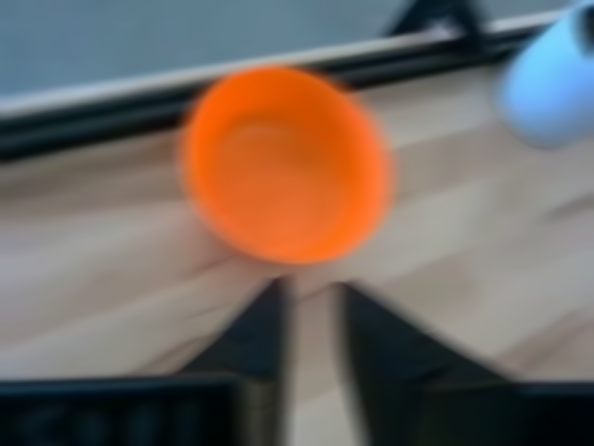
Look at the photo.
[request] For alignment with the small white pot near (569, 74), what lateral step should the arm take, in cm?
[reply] 20.4 right
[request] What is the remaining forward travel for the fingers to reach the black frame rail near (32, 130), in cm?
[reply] 13.1
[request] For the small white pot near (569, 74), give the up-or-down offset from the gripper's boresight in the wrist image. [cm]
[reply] 6.1 up
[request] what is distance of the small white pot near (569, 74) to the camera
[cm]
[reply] 29.6
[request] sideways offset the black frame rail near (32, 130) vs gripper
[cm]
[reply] 15.1 left
